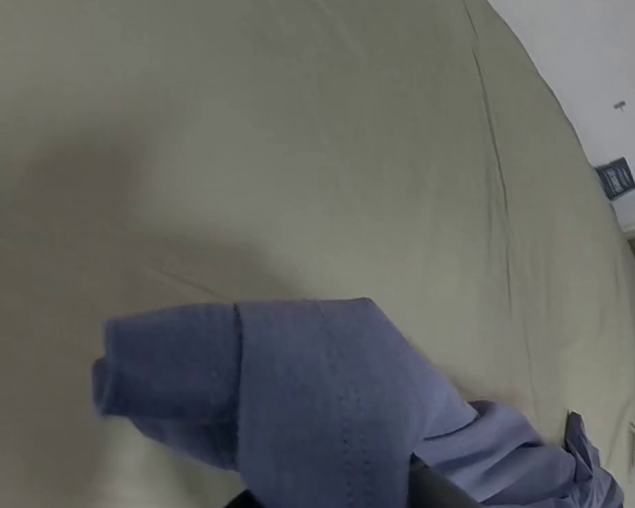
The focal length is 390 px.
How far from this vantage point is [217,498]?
0.134m

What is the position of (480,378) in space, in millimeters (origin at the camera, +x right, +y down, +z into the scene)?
(123, 95, 267)

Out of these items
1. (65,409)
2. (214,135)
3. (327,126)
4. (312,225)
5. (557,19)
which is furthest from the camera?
(557,19)

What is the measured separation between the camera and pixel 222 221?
0.578 feet

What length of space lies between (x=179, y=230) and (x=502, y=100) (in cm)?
51.8

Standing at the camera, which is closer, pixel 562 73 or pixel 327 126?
pixel 327 126

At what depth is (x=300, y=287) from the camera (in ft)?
0.632

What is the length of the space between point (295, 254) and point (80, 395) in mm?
120

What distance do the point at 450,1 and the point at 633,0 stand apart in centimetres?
68.7

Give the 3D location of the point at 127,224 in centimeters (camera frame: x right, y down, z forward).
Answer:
(-7.8, -1.3, 14.9)

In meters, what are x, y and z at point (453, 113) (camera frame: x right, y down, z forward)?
(0.136, -0.146, 0.365)

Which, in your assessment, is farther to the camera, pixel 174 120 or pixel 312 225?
pixel 312 225

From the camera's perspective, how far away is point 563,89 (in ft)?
3.166

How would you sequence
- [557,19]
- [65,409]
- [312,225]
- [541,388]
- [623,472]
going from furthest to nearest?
[557,19] → [623,472] → [541,388] → [312,225] → [65,409]

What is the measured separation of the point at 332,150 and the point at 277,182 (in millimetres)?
52

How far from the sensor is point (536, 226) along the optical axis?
43.4cm

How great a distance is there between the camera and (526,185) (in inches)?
17.93

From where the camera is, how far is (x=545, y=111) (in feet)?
2.368

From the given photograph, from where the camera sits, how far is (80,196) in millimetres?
139

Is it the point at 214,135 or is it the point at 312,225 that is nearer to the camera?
the point at 214,135

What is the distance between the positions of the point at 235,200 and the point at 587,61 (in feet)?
3.912

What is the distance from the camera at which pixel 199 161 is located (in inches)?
6.97

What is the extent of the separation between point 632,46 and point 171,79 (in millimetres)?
1232
